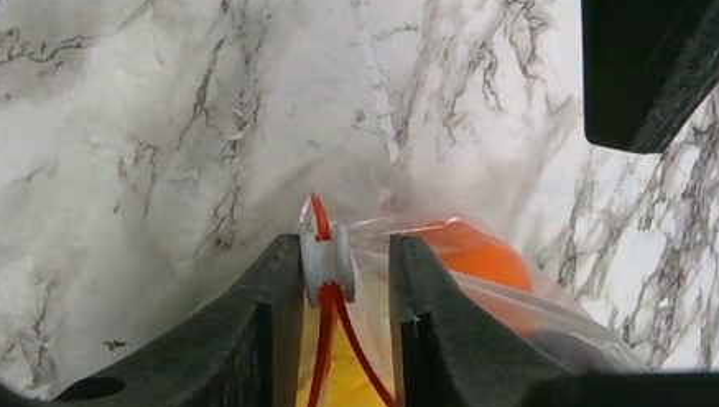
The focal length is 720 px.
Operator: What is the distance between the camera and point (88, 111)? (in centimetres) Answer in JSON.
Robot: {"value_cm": 26.4}
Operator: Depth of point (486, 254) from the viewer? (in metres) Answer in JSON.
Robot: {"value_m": 0.294}
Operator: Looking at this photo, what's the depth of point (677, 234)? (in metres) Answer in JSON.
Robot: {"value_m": 0.441}
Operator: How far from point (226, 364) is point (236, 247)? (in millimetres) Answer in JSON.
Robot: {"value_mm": 223}
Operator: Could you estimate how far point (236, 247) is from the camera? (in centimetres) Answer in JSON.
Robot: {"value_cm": 30.2}
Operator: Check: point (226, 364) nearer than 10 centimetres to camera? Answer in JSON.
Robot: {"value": true}
